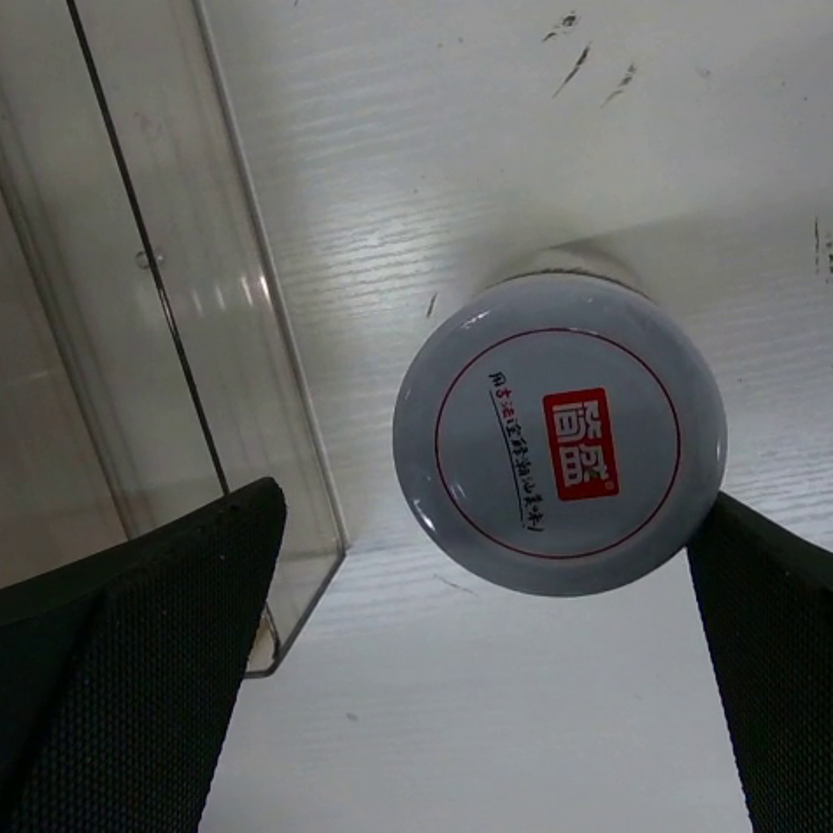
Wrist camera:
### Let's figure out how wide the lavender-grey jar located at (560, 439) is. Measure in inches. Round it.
Approximately 2 inches.

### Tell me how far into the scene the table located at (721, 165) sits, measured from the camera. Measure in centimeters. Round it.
Approximately 19 centimeters.

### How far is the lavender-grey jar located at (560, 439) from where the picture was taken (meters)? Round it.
Approximately 0.12 meters.

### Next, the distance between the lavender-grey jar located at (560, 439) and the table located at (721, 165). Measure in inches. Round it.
Approximately 5 inches.

